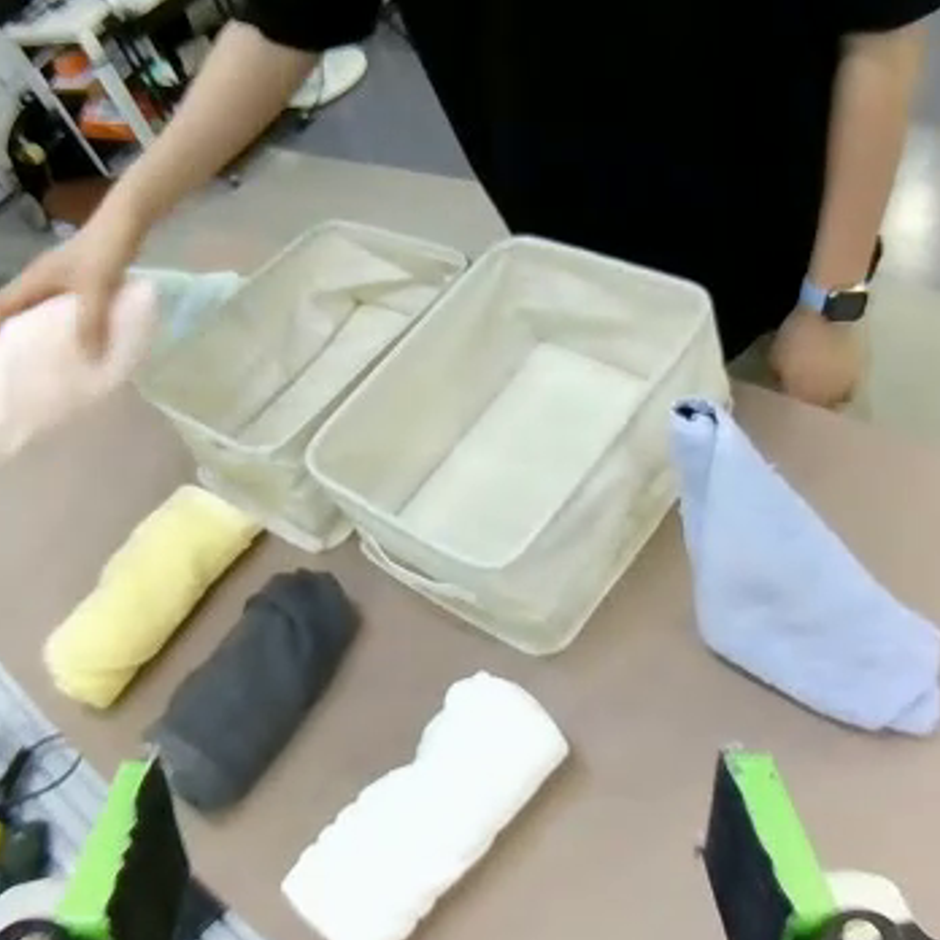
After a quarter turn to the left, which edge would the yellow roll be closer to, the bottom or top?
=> Bottom.
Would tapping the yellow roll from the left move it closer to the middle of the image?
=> Yes.
